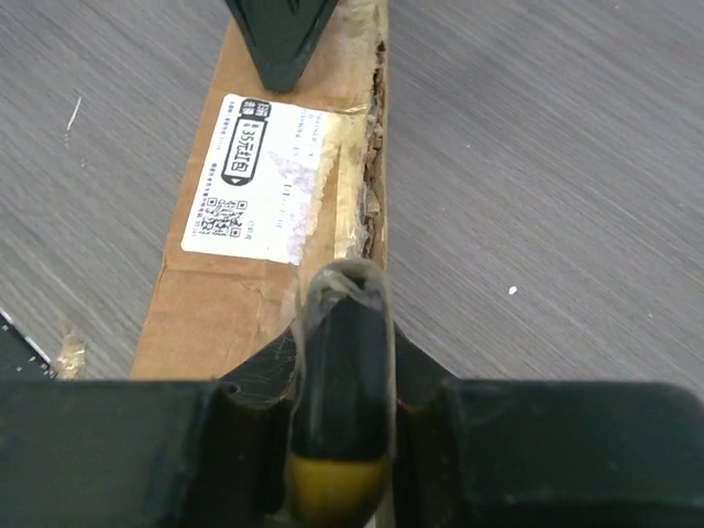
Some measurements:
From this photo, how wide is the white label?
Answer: 44mm
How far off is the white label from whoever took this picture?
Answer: 167mm
